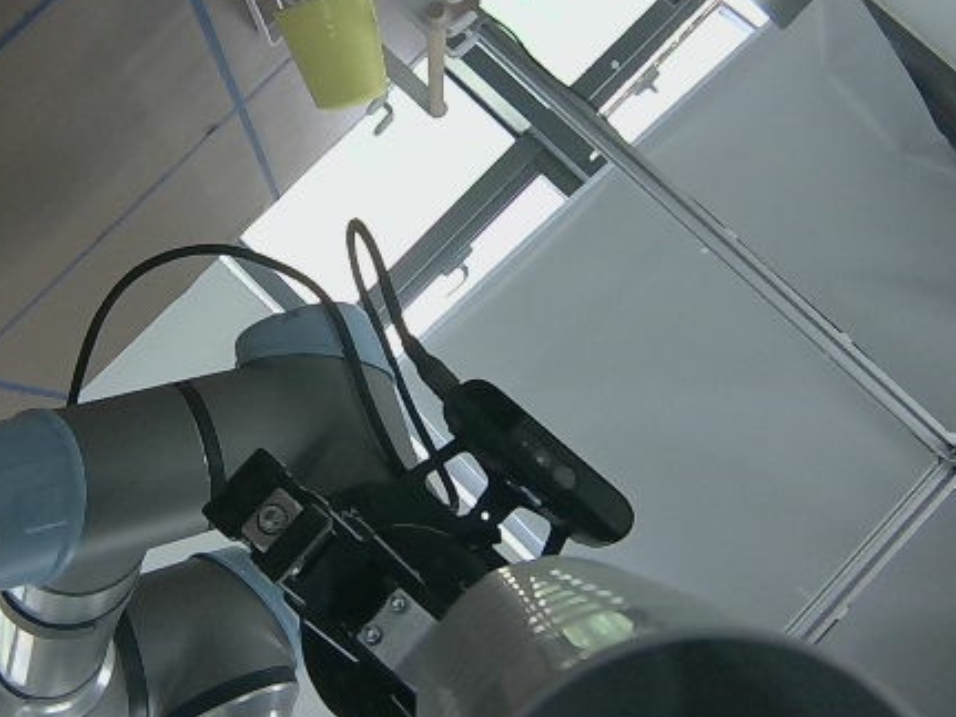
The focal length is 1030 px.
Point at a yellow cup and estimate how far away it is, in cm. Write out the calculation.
Location: (331, 32)
Opposite edges: (297, 66), (379, 37)
Size in the image = √((379 - 297)² + (66 - 37)²) = 87 px
Actual size ≈ 6.4 cm
Distance = focal length × actual size / size in the image = 1030 × 6.4 / 87 = 75.8 cm
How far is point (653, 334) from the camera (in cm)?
268.0
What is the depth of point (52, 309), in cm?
109.3
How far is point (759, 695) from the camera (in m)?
0.193
